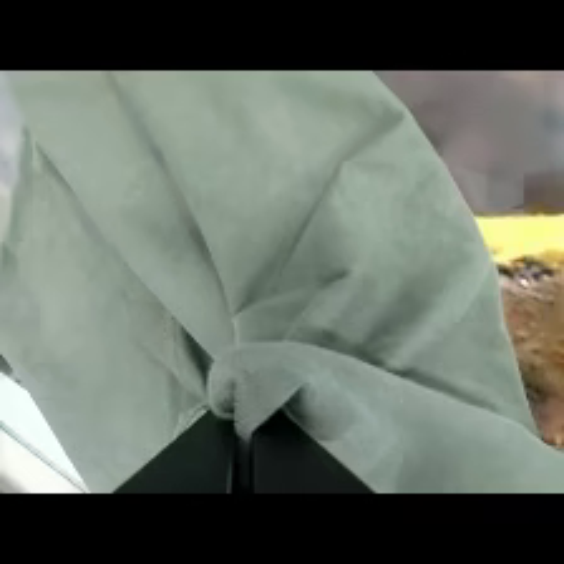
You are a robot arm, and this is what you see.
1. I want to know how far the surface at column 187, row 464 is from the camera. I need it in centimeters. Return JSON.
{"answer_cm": 13.7}
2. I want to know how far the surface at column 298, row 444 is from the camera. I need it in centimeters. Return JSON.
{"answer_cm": 14.7}
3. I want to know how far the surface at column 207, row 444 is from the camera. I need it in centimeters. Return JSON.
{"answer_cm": 14.9}
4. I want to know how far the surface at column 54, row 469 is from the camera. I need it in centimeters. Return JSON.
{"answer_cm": 43.3}
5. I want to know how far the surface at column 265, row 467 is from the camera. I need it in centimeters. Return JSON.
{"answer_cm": 13.9}
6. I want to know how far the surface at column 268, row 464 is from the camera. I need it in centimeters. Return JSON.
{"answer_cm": 14.1}
